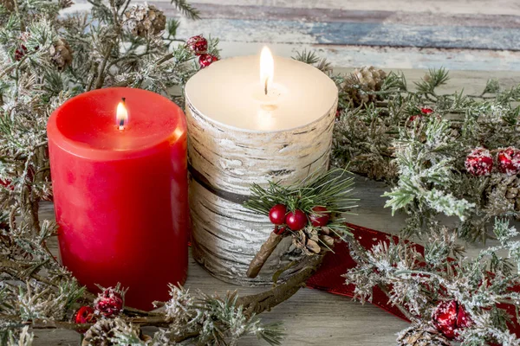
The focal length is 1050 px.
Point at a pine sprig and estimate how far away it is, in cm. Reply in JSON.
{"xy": [307, 194], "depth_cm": 55.0}
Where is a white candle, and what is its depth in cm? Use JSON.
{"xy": [251, 150], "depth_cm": 55.7}
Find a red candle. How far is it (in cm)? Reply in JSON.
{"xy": [121, 191], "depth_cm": 54.1}
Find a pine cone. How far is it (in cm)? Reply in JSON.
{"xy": [145, 20], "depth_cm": 67.7}
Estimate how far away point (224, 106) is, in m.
0.572
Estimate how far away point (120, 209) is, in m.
0.548
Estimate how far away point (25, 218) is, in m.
0.585
